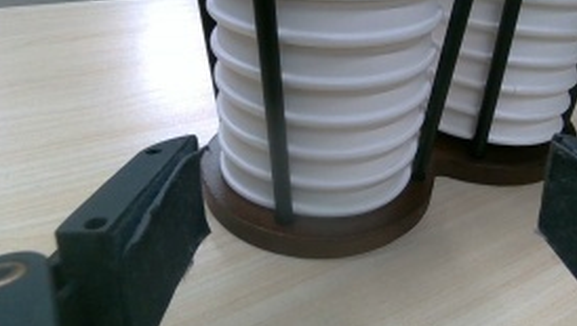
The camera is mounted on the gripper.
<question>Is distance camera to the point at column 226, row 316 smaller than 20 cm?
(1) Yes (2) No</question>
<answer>1</answer>
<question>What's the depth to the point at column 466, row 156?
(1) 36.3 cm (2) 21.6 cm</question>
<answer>2</answer>
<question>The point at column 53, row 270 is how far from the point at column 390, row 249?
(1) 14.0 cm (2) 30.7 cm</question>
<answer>1</answer>
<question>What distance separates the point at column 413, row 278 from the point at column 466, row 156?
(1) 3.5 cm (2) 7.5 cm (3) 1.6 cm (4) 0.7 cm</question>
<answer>2</answer>
